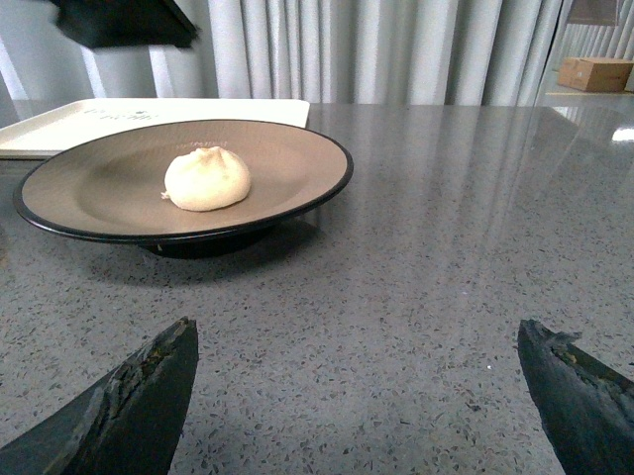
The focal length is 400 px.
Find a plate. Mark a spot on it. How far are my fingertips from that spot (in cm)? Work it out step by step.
Where the fingertips would meet: pixel (348, 330), depth ≈ 10.0 cm
Plate: pixel (95, 192), depth ≈ 28.2 cm
Ahead = object depth - fingertip depth = 28.2 - 10.0 = 18.2 cm
Right of the fingertips ≈ -16.7 cm
Down from the fingertips ≈ -5.8 cm
Total distance = sqrt(ahead^2 + right^2 + down^2) = sqrt(18.2^2 + (-16.7)^2 + (-5.8)^2) = 25.4 cm
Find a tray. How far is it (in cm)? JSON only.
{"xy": [38, 138], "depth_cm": 49.9}
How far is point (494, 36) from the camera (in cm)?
63.7
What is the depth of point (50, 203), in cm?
23.9
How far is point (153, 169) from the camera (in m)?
0.329
